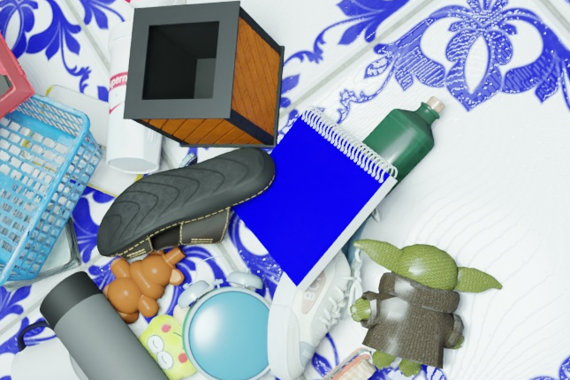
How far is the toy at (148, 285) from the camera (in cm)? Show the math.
Edges: (107, 284), (179, 284)
Actual size across the view ≈ 9.9 cm
Size in pixels = 179 - 107 = 72 px
Focal length ≈ 810 px
Depth = focal length × actual size / size in pixels = 810 × 9.9 / 72 = 111.4 cm
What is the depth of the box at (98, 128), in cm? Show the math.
Edges: (59, 86), (113, 197)
Actual size across the view ≈ 18.1 cm
Size in pixels = √((113 - 59)² + (197 - 86)²) = 123 px
Depth = focal length × actual size / size in pixels = 810 × 18.1 / 123 = 119.2 cm
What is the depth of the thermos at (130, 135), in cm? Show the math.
Edges: (131, 18), (126, 173)
Actual size across the view ≈ 21.2 cm
Size in pixels = √((131 - 126)² + (173 - 18)²) = 155 px
Depth = focal length × actual size / size in pixels = 810 × 21.2 / 155 = 110.8 cm
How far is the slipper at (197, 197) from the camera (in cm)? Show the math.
Edges: (97, 234), (273, 181)
Actual size across the view ≈ 24.4 cm
Size in pixels = √((273 - 97)² + (234 - 181)²) = 184 px
Depth = focal length × actual size / size in pixels = 810 × 24.4 / 184 = 107.4 cm
